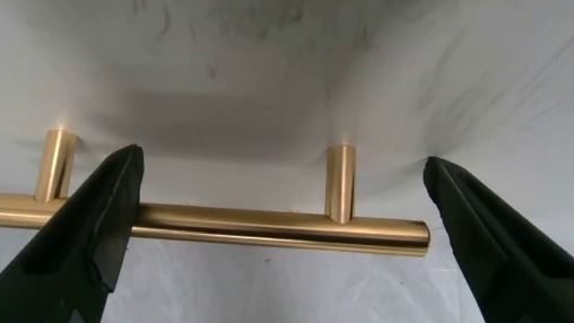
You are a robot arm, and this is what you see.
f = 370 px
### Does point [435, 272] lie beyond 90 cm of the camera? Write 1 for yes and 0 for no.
0

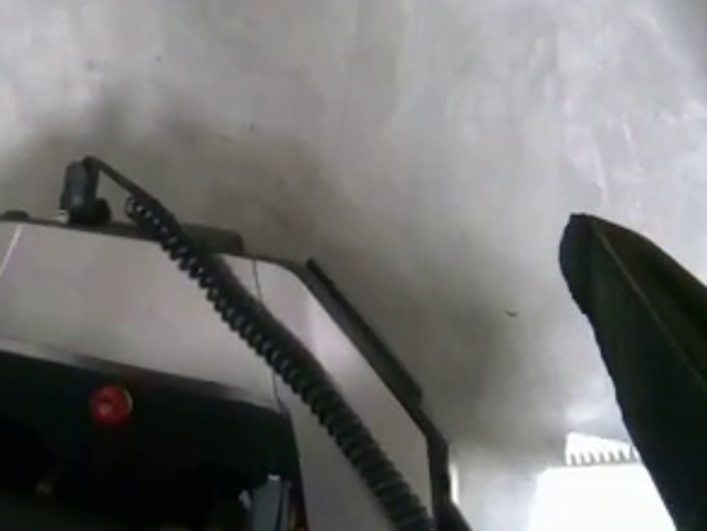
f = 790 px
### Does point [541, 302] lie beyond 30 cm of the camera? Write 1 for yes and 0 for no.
1

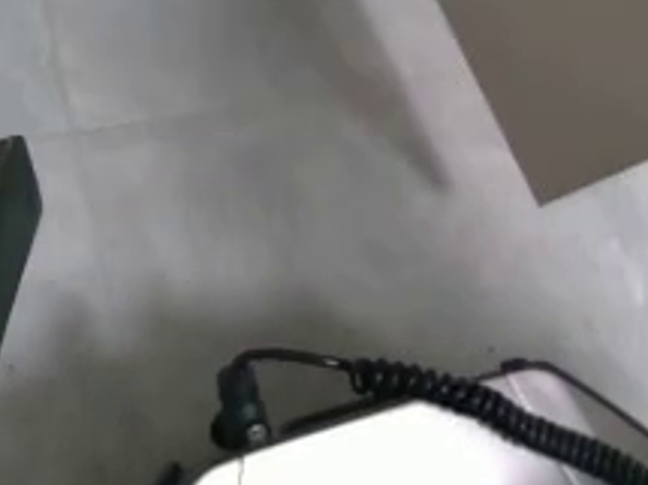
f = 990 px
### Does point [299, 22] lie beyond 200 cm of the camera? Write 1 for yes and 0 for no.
0

